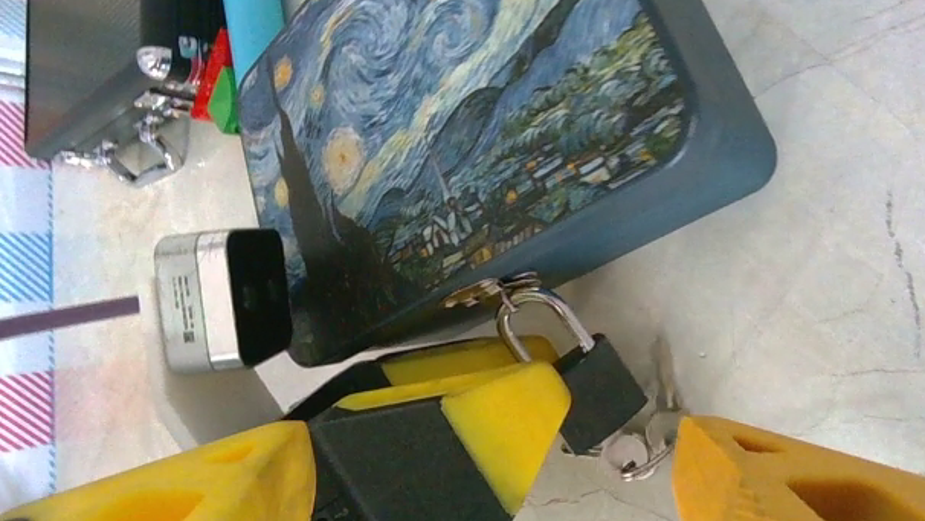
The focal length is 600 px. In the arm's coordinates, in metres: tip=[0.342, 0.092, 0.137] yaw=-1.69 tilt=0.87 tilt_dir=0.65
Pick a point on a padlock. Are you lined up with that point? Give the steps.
Padlock: pixel (608, 396)
Spot straight below the gripper: (744, 373)
Error right in the image ≈ -0.034 m
Error up in the image ≈ -0.006 m
Image right, in the arm's axes = (cos(yaw), sin(yaw)) = (cos(-1.69), sin(-1.69)) = (-0.119, -0.993)
Image up, in the arm's axes = (-sin(yaw), cos(yaw)) = (0.993, -0.119)
Move = error right * image right + error up * image up = -0.034 * (-0.119, -0.993) + (-0.006) * (0.993, -0.119) = (-0.002, 0.034) m
Target = tip + move = (0.342, 0.092) + (-0.002, 0.034) = (0.340, 0.126) m
Distance to move = sqrt((-0.002)^2 + 0.034^2) = 0.034 m
Lined up (within 0.02 m)? 0.034 >= 0.02, so no
